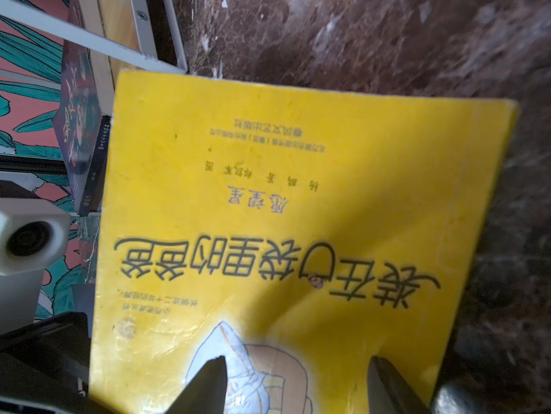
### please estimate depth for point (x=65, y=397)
12.2 centimeters

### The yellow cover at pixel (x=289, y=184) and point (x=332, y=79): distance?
6.5 centimeters

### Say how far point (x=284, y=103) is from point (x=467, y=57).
6.3 centimeters

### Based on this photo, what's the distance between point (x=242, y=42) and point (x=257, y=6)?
2.1 centimeters

